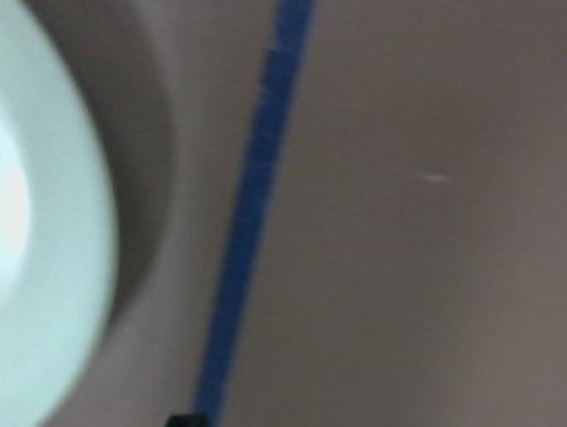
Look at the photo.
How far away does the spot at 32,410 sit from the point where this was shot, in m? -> I'd say 0.250 m.
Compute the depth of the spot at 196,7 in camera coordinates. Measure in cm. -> 21.8 cm, roughly.
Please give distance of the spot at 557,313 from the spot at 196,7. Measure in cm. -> Estimated: 14.1 cm.
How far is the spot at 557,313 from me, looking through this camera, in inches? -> Roughly 9.8 in from the viewpoint.
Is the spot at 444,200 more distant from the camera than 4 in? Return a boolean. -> true
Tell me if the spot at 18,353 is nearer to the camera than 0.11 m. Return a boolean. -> false
